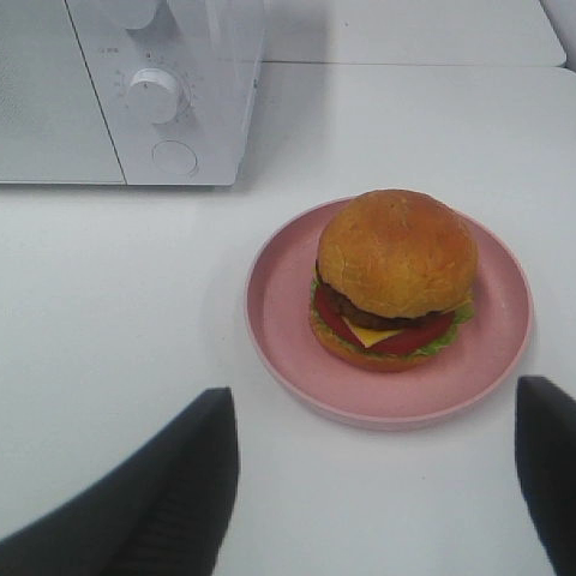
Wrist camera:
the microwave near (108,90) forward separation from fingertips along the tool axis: 379 mm
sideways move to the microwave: 191 mm left
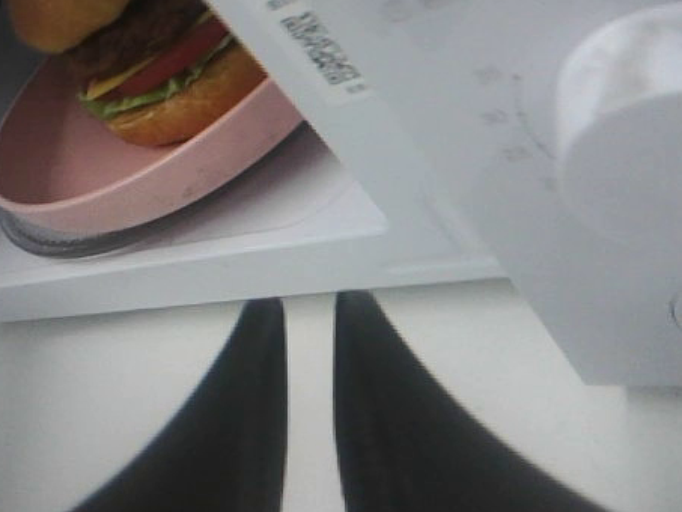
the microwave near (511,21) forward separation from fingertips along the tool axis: 17 mm
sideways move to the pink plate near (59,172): 106 mm left
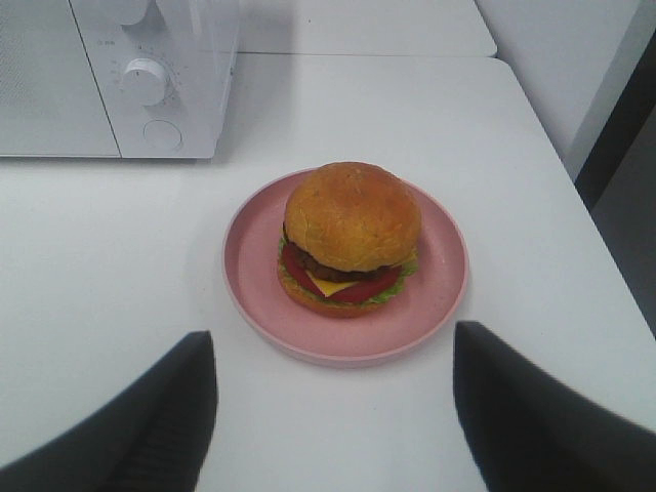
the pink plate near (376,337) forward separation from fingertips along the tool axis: 246 mm
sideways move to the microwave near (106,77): 191 mm left
